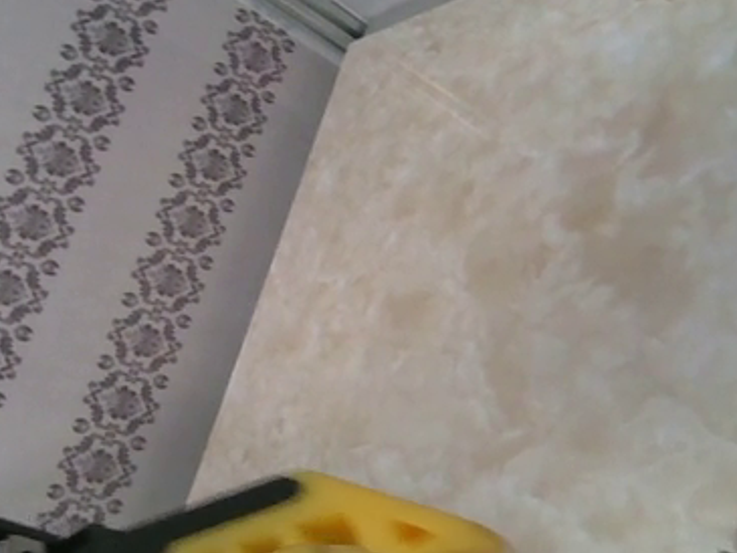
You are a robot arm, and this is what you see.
Check: the point at (253, 551) nearer than 13 in to camera? Answer yes or no. -> Yes.
Can you tell if the point at (180, 390) is closer to the camera than the point at (661, 368)? Answer yes or no. -> No.
What's the depth to the point at (7, 315)? In inches, please. Leave out the unit. -> 26
what depth is the point at (505, 329) at
In inches, please. Leave out the unit. -> 19
